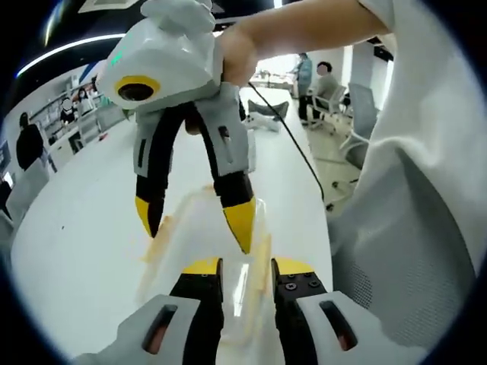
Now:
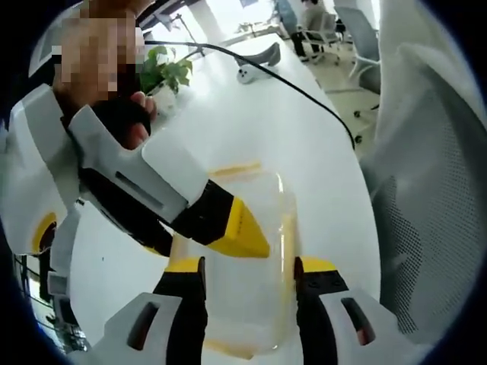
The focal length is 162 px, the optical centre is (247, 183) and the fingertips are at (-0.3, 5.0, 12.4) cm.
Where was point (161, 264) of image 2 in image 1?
[139, 247]
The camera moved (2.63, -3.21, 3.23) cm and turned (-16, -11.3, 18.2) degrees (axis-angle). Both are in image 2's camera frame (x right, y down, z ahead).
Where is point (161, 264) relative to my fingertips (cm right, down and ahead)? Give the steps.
Match in image 1: (139, 247)
Lens distortion: too large to triangulate
Estimated depth ~ 21.8 cm
Right of the camera ~ -14.4 cm
Down from the camera ~ 13.6 cm
Offset = (right, down, depth) - fingertips = (-14.4, 13.6, 21.8) - (-0.3, 5.0, 12.4) = (-14.1, 8.6, 9.4) cm
Is that point where the fingertips would close? no
